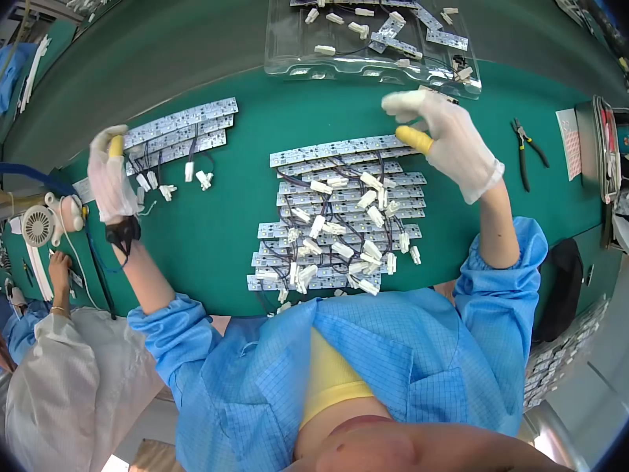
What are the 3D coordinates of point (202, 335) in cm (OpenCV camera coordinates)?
(-15.8, 14.3, 29.9)

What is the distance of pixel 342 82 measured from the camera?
28.4cm

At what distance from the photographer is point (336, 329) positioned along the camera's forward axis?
0.754ft

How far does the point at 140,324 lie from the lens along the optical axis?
27.9 cm

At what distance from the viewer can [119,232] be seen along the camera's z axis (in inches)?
8.71

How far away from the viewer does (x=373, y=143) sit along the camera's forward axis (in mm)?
286

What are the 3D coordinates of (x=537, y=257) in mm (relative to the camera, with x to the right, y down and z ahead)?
(335, 36, 245)

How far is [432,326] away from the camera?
0.233 metres

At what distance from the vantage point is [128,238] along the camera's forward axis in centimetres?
23.5

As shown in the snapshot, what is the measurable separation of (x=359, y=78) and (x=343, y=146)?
0.348ft

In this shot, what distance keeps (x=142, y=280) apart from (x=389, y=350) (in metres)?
0.325

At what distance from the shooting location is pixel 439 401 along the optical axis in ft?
0.474

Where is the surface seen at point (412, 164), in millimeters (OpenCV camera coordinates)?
(133, -96, 298)

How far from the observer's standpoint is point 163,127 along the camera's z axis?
24.3 centimetres

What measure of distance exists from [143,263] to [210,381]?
18.1 centimetres

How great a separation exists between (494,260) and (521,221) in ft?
0.397
